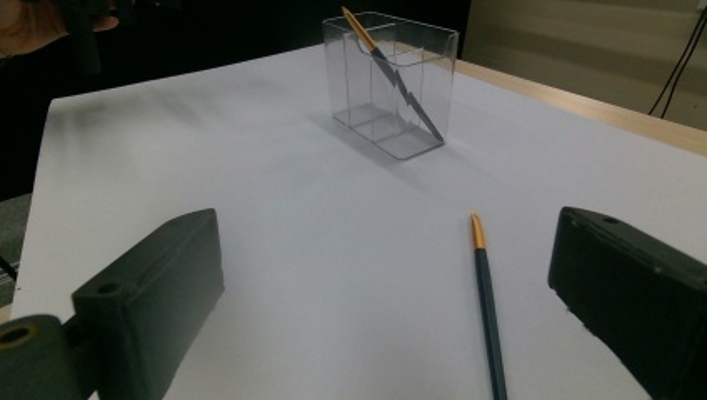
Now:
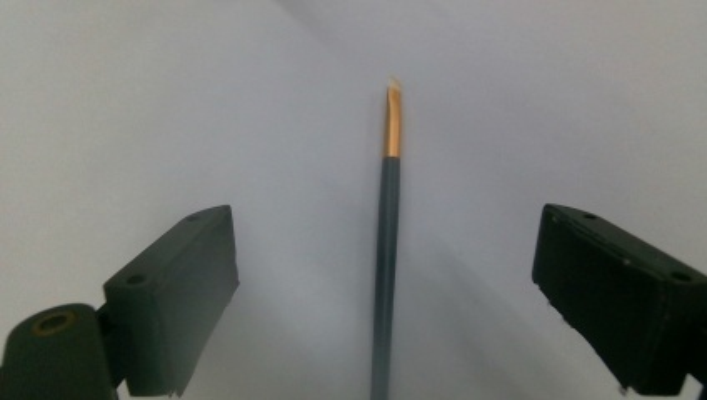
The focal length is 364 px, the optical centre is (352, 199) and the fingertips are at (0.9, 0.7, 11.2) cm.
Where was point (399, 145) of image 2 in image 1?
[484, 242]
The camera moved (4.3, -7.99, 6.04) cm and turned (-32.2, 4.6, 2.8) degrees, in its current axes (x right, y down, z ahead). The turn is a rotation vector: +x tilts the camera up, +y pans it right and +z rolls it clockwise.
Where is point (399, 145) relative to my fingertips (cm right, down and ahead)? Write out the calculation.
In image 1: (484, 242)
Lens distortion: small
With the camera's turn undone = (484, 242) rotated by (32.2, -4.6, -2.8) degrees = (460, 21)
Parallax in y = 21 - 145 = -124 px
Pixels from centre = 21 - 199 = -178 px
Depth = (focal length × move down - pixels from centre × move ahead) / parallax = (364 × (-7.99) - (-178) × 6.04) / (-124) = (-2908.36 - (-1075.12)) / (-124) = -1833.24 / (-124) = 14.8 cm
Right of the camera = (x - centre x) × depth / focal length = (399 - 352) × 14.8 / 364 = 1.9 cm
Down from the camera = (y - centre y) × depth / focal length = (145 - 199) × 14.8 / 364 = -2.2 cm
Offset = (right, down, depth) - fingertips = (1.9, -2.2, 14.8) - (0.9, 0.7, 11.2) = (1.0, -2.9, 3.6) cm
Between the fingers? no
